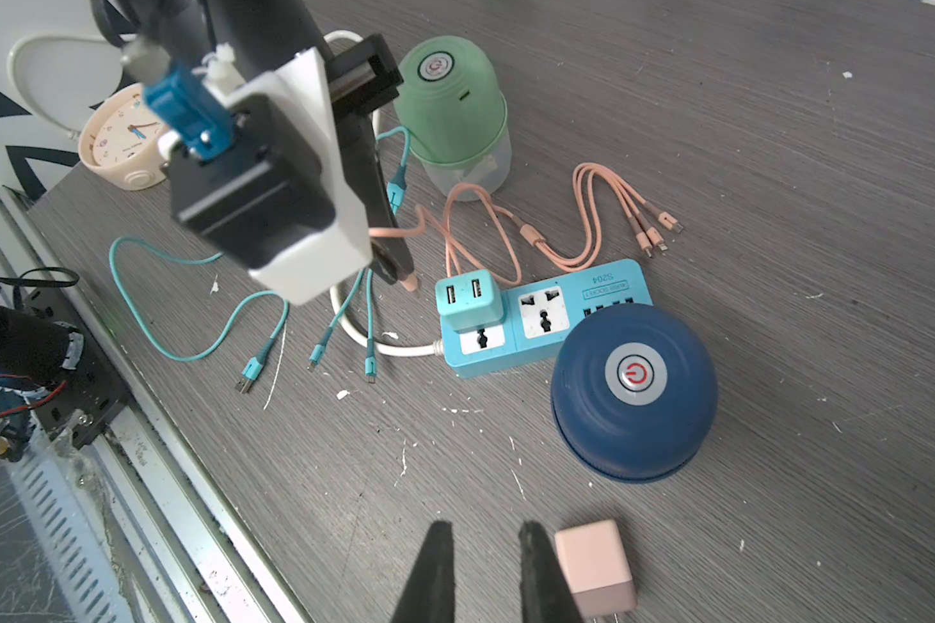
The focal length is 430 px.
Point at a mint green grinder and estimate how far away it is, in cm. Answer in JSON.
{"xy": [450, 105], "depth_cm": 31.4}
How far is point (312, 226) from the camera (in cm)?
11.4
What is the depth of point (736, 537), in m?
0.273
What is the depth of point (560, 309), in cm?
32.0
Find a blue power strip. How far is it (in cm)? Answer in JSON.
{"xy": [548, 305], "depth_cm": 32.3}
